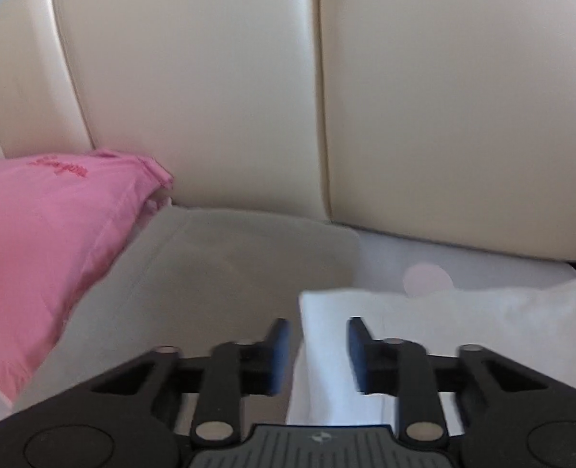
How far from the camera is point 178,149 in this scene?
54.7cm

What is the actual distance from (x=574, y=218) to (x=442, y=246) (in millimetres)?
216

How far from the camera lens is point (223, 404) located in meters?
0.070

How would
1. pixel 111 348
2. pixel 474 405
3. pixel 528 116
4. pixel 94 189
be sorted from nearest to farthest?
pixel 474 405, pixel 111 348, pixel 528 116, pixel 94 189

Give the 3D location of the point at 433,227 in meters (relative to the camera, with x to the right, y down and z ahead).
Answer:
(0.214, -0.011, 0.499)

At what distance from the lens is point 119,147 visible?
0.582m

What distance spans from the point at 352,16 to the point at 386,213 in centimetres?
28.3

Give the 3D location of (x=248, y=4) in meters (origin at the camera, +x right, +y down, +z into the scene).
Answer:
(-0.053, -0.276, 0.367)

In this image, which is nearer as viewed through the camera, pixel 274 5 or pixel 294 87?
pixel 274 5

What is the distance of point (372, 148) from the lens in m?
0.455

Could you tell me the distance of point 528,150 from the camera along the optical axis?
0.373m

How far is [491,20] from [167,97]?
44.6 cm

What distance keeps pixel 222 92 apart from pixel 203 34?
8.7 centimetres

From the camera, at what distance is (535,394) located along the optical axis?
0.191 ft

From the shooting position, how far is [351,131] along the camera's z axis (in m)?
0.449

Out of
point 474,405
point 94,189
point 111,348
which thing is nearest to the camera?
point 474,405

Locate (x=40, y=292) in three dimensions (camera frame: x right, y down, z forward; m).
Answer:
(-0.302, 0.067, 0.354)

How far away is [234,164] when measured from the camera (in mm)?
536

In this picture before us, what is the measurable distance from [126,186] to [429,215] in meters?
0.435

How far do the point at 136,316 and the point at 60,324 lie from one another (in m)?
0.140

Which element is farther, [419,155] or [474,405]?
[419,155]

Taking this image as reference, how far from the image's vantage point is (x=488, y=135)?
38.4 cm

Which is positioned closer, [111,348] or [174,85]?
[111,348]
